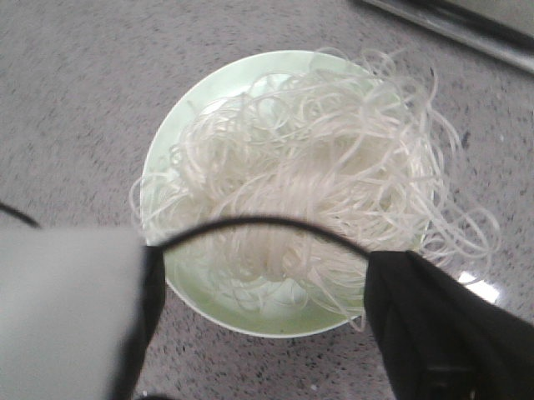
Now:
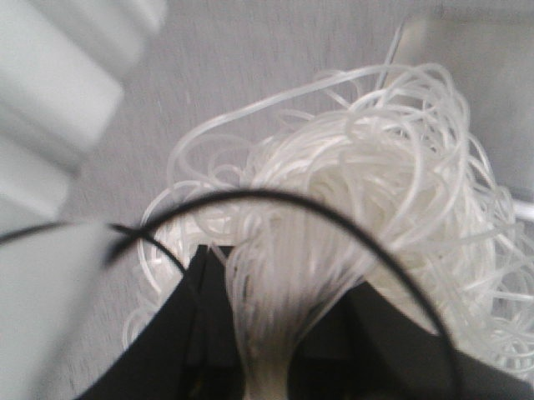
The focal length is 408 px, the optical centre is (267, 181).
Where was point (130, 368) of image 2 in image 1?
on the gripper
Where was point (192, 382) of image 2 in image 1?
on the gripper
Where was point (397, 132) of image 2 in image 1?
moved
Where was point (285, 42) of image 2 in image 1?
out of view
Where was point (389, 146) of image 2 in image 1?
moved
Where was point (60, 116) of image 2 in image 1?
out of view
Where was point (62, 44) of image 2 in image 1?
out of view
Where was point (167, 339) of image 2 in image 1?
on the gripper
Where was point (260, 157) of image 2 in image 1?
moved
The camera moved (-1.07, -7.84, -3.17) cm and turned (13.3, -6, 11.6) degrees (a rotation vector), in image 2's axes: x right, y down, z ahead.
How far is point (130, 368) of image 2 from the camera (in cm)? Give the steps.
In image 1: it moves with the camera, so can't triangulate
Depth: about 6.5 cm
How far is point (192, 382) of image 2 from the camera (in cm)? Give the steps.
In image 1: it moves with the camera, so can't triangulate
Depth: about 6.8 cm
